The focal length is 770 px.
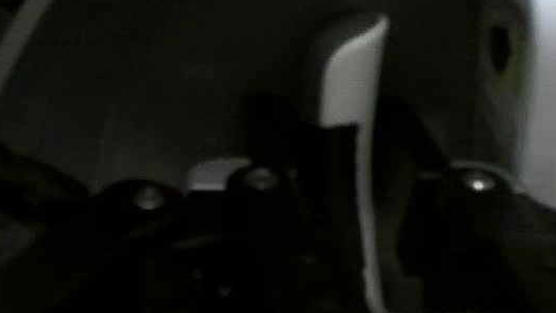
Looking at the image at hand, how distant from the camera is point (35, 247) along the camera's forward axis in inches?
4.01

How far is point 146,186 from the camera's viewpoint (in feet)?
0.385

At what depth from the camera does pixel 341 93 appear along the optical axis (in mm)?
162

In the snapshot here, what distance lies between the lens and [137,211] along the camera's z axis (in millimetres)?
114

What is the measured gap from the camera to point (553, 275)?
11.1cm

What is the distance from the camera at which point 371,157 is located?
0.175m

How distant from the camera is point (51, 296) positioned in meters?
0.093

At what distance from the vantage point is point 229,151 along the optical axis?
0.579 ft
